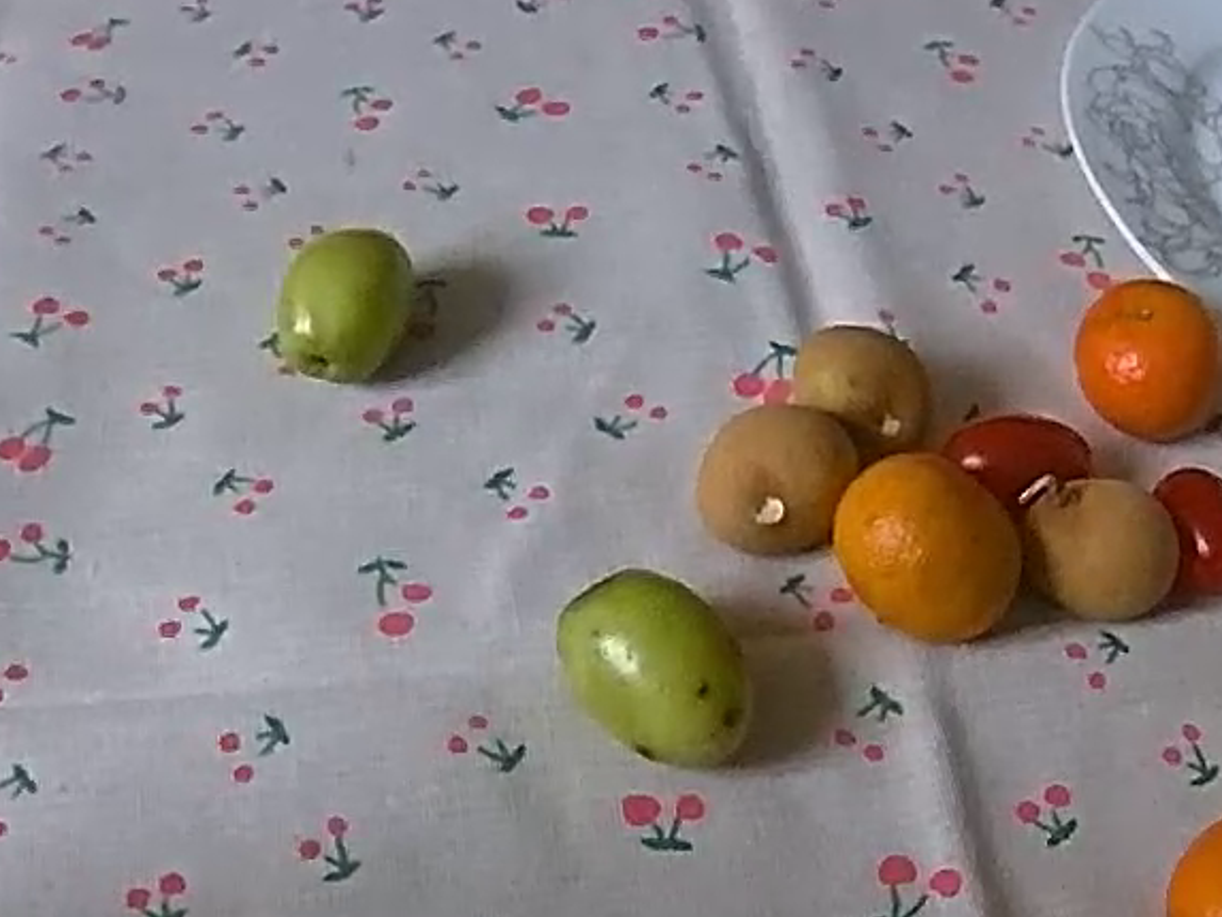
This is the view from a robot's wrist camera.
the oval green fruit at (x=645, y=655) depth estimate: 25.5 cm.
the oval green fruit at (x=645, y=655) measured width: 3.5 cm.
